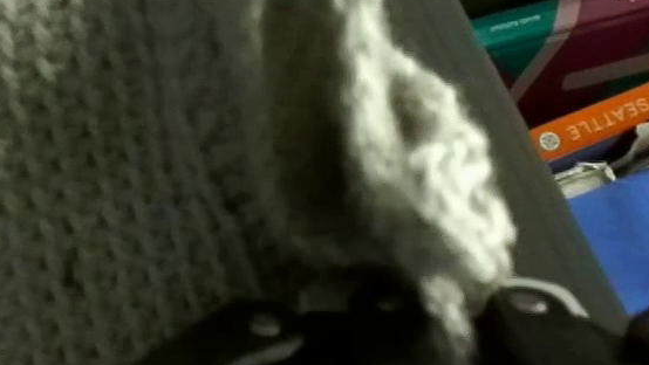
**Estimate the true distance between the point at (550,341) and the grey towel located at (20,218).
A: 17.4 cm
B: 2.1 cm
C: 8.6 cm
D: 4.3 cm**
C

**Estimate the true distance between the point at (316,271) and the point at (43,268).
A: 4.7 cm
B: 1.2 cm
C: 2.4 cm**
A

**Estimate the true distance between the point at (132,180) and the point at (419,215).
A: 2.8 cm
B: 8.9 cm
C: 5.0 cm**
C

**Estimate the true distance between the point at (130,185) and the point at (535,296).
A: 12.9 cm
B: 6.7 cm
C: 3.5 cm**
B

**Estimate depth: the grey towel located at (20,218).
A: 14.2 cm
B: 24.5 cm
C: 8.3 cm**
A

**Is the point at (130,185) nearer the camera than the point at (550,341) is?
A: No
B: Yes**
A

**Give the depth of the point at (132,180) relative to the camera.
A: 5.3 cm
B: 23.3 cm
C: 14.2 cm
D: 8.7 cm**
C

